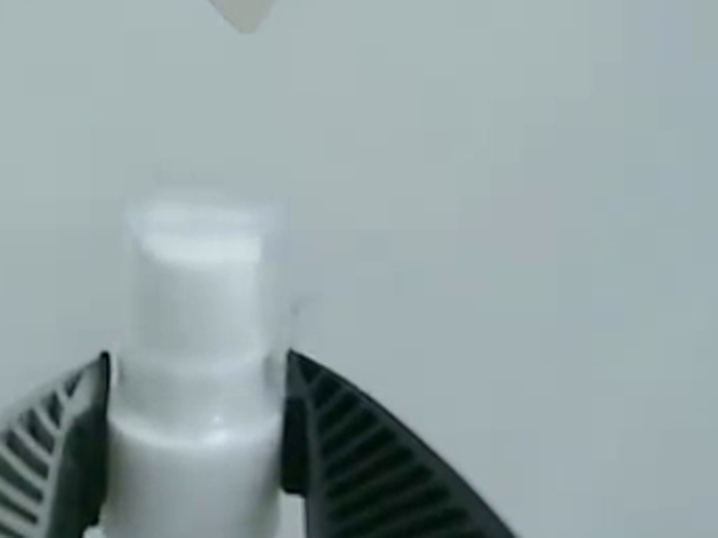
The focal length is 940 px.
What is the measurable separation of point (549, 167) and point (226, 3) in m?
0.20

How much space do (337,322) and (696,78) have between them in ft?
0.76

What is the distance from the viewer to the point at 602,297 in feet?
1.83

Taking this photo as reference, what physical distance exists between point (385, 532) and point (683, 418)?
21.67 inches

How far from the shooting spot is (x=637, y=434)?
0.60 m

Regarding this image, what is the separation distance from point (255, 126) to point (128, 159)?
0.220ft

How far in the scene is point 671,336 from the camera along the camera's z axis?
58.2cm

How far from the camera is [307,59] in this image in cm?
47.3

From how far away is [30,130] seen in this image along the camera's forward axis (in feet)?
1.42

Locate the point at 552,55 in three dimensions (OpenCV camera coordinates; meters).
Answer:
(0.099, -0.111, 0.502)

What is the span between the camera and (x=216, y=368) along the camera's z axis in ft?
0.39

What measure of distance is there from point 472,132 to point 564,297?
4.46 inches

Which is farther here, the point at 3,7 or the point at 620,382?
the point at 620,382

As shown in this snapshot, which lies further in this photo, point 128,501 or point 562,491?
point 562,491

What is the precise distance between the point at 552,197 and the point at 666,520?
240 mm

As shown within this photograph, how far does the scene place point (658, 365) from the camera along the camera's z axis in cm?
58.7

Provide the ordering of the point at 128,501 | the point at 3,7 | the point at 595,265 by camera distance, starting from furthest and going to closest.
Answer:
1. the point at 595,265
2. the point at 3,7
3. the point at 128,501

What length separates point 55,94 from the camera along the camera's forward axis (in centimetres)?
43.2

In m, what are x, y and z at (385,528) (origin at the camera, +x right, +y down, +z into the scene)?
(0.002, 0.026, 0.096)

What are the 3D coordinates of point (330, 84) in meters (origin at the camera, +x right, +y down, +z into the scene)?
(-0.014, -0.095, 0.482)

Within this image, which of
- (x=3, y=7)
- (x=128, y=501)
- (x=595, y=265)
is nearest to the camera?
(x=128, y=501)

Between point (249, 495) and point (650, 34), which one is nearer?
point (249, 495)

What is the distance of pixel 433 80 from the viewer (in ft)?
1.62
